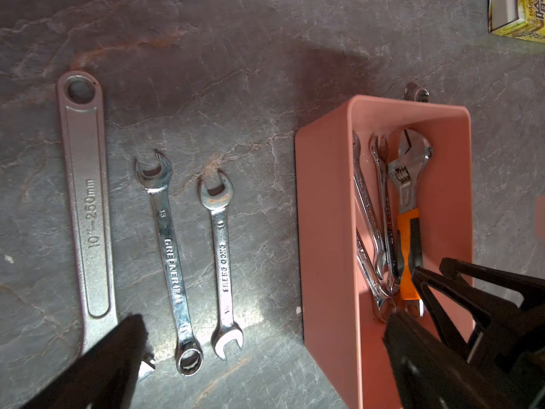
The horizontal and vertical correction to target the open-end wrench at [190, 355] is 6.3 cm to the left and 12.6 cm down.
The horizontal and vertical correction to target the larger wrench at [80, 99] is 13.0 cm to the left and 5.7 cm up.
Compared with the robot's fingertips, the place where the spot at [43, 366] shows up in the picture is lower.
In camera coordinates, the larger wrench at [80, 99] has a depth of 17.6 cm.
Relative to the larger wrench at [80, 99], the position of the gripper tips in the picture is lower.
